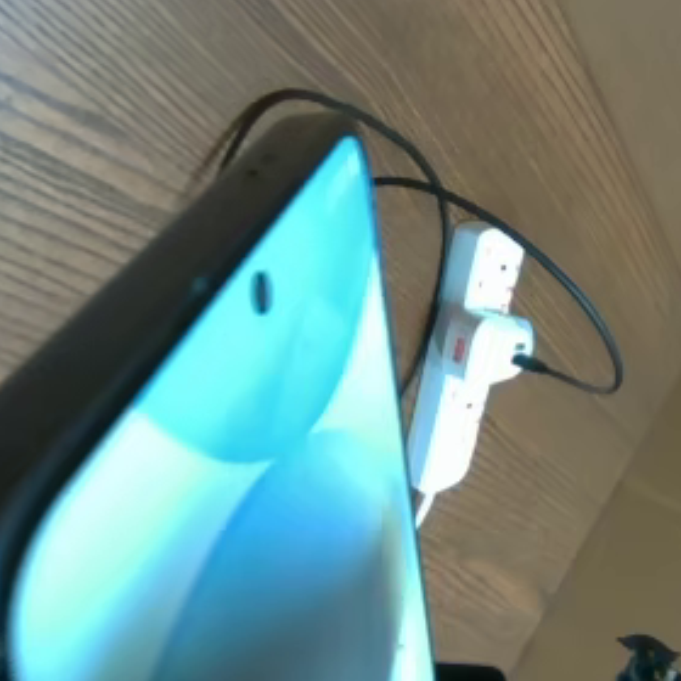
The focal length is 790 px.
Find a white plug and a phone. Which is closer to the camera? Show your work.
White plug: pixel (482, 336), depth ≈ 53.7 cm
Phone: pixel (142, 628), depth ≈ 4.6 cm
Comparison: 4.6 < 53.7
Answer: phone
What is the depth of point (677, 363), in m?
0.958
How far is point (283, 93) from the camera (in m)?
0.412
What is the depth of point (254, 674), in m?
0.062
